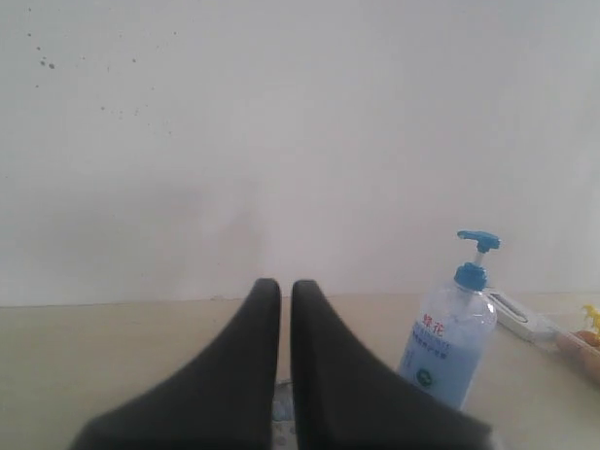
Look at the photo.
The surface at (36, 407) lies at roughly 51.2 cm from the camera.
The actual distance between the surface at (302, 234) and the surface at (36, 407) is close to 43.4 cm.
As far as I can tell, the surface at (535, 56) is 85.8 cm from the camera.
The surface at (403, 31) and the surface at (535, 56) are 29.4 cm apart.
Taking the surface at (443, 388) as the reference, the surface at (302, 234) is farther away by 20.2 cm.
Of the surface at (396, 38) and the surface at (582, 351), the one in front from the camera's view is the surface at (396, 38).
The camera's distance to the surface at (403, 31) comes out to 72.7 cm.
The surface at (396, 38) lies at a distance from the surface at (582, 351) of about 62.1 cm.
